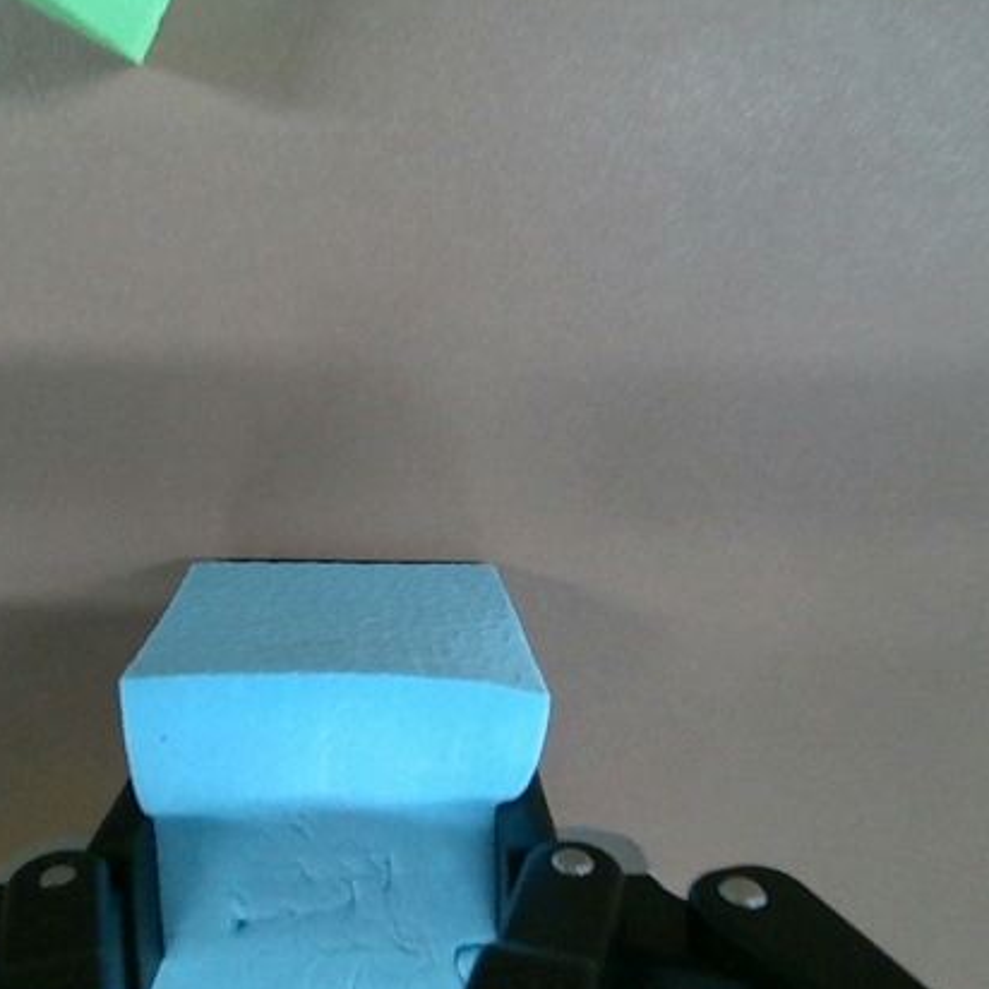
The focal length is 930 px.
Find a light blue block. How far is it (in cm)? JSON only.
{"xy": [332, 721], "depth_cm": 12.2}
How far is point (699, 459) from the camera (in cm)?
18.4
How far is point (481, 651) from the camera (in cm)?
13.5
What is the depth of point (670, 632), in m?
0.190
